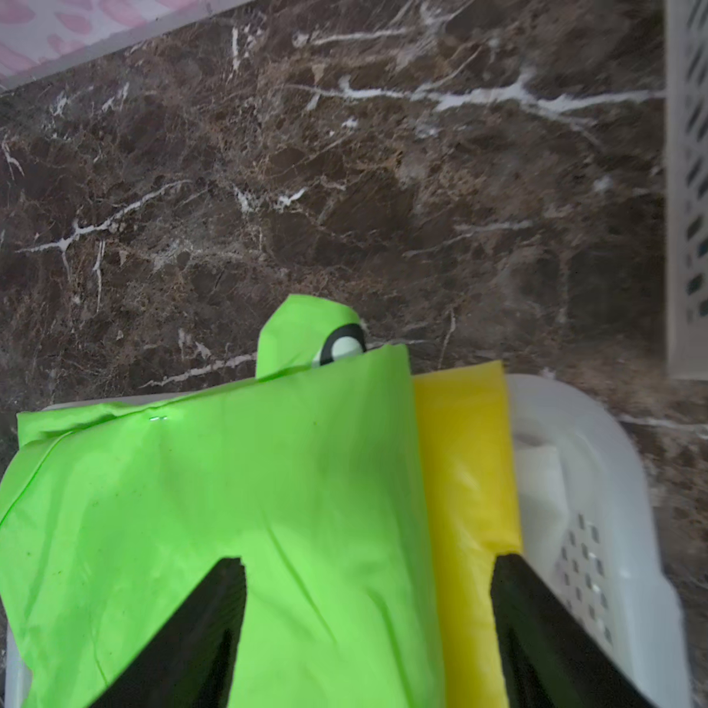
the folded bright green raincoat at (230, 502) offset left or right: Left: 4.9 cm
viewer distance to the folded bright green raincoat at (230, 502): 14.4 cm
